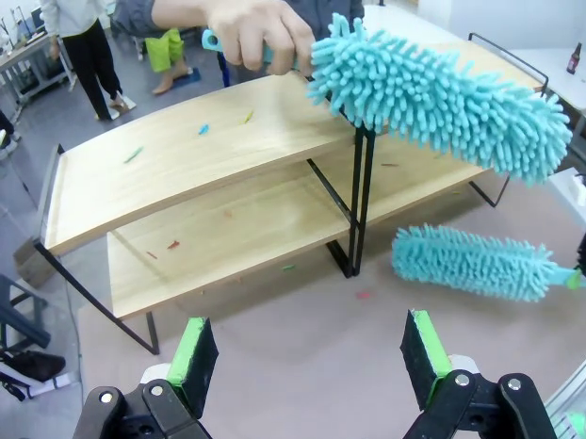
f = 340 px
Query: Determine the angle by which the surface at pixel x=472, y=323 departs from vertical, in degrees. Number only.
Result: 90
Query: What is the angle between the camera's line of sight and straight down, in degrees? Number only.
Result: 38
